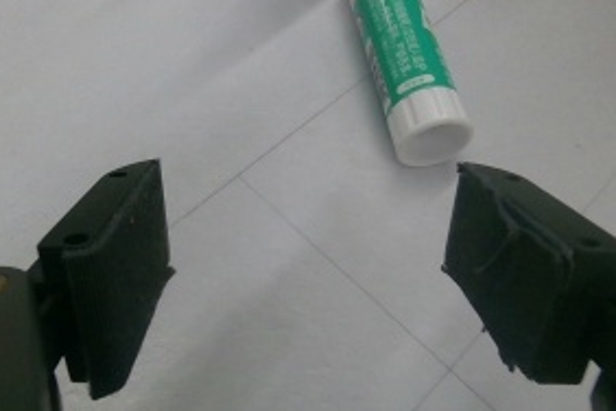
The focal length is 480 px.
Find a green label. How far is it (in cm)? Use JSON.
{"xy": [400, 44], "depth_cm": 16.3}
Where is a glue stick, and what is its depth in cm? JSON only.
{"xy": [429, 127], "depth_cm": 14.9}
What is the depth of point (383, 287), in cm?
14.9
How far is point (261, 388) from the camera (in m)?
0.136
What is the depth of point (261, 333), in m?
0.143
